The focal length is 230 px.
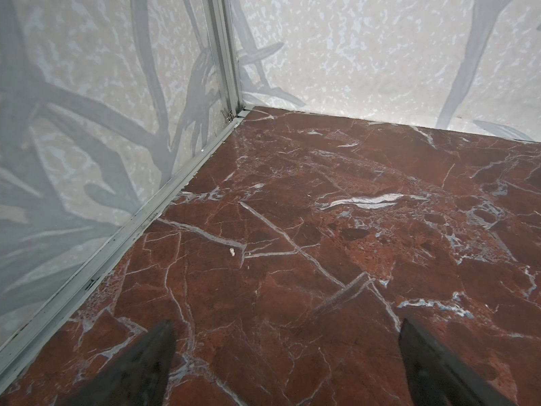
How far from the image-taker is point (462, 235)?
212 mm

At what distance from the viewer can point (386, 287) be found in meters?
0.185

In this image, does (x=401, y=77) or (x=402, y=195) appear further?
(x=401, y=77)

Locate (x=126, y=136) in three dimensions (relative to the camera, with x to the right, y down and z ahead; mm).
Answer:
(-180, -79, 303)

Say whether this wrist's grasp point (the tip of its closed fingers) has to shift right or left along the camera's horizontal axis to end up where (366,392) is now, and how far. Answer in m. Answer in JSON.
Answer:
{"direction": "right", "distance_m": 0.055}

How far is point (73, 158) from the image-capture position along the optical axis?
0.835 feet

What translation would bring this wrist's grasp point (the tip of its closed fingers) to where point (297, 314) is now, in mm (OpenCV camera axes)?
(16, 31, 83)

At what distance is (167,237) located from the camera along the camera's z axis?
239mm

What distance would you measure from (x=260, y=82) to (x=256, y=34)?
0.240 feet

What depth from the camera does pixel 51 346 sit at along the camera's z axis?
17.9 centimetres

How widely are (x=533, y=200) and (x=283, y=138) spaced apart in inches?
12.28

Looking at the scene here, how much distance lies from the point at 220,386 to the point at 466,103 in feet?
1.544

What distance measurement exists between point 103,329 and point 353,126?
0.379 meters

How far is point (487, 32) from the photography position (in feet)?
0.937

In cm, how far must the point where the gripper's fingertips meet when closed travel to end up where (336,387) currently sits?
8.8

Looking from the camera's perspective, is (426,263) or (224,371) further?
(426,263)

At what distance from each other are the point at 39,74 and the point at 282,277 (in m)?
0.273

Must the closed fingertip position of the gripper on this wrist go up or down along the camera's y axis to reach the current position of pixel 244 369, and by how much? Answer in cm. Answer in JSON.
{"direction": "down", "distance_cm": 5.5}

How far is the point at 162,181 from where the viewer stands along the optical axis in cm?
36.7

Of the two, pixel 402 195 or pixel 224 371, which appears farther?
pixel 402 195

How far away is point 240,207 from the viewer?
0.259 metres

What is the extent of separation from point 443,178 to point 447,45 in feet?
0.633

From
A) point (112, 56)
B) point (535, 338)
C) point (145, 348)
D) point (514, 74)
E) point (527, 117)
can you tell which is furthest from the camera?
point (527, 117)

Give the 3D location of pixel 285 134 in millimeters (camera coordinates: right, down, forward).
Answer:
(25, -100, 358)

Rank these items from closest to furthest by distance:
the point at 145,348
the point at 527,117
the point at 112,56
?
the point at 145,348
the point at 112,56
the point at 527,117

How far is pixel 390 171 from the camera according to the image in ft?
0.931

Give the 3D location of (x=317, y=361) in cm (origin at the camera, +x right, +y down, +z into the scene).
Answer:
(3.3, 10.2, 15.6)
